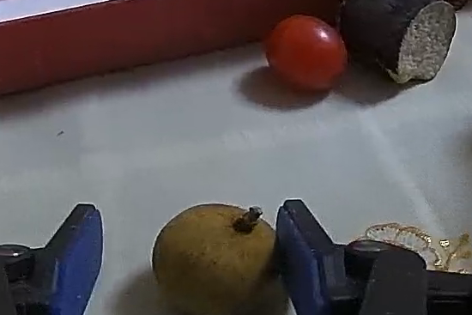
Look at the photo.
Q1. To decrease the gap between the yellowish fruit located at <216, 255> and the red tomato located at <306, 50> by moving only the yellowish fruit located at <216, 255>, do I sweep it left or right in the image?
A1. right

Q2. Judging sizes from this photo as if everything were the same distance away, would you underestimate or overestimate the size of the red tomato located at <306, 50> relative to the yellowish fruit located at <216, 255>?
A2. underestimate

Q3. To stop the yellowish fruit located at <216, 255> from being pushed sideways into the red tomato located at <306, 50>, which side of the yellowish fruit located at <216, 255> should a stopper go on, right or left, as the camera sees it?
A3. right

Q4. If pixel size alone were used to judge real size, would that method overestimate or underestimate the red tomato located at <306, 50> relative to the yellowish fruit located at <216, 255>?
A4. underestimate

